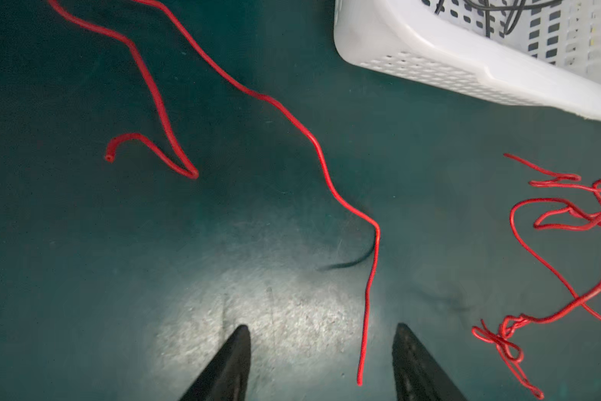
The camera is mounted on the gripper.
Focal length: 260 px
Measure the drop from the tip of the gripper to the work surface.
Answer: About 94mm.
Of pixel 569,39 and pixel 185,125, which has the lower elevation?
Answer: Pixel 185,125.
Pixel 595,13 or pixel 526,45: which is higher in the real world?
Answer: Pixel 595,13.
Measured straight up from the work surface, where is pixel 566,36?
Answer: About 43mm.
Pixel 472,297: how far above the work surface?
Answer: About 0mm.
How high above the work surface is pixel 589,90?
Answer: About 103mm.
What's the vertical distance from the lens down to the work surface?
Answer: About 179mm.
